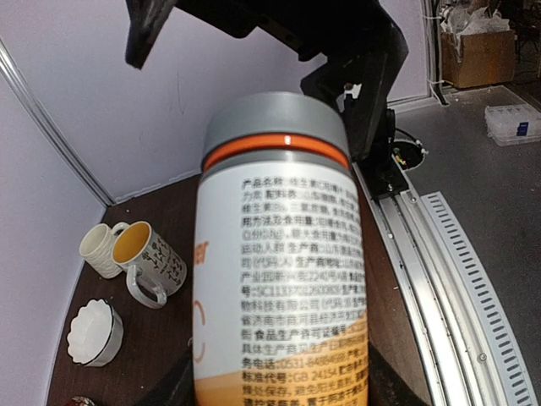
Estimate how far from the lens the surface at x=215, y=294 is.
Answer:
64 mm.
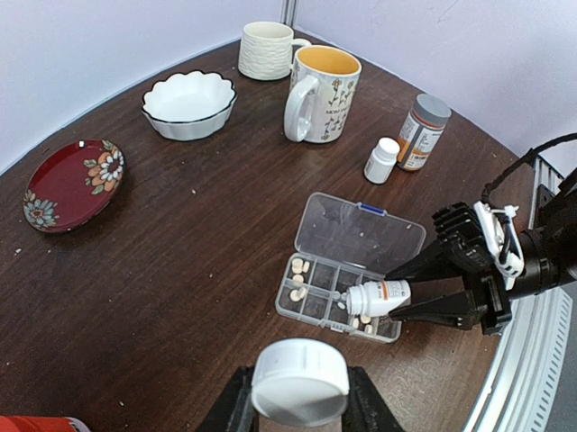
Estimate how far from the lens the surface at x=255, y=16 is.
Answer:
625 mm.
